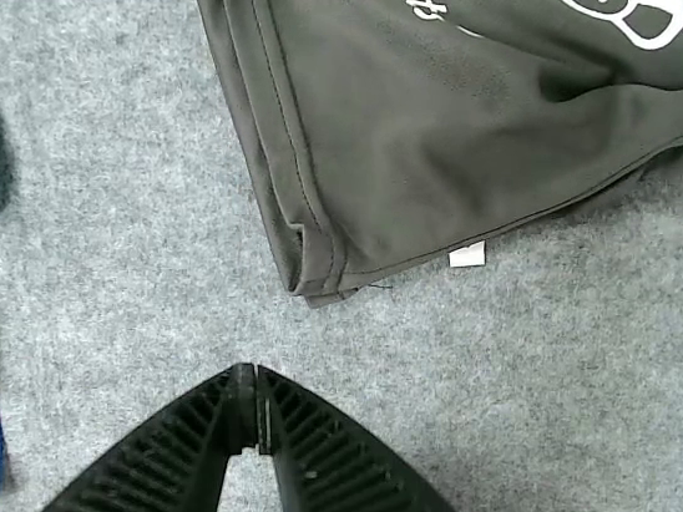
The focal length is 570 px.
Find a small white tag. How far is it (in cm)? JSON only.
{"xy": [472, 256], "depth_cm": 22.2}
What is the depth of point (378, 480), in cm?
9.2
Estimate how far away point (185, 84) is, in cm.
21.6
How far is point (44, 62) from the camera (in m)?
0.216
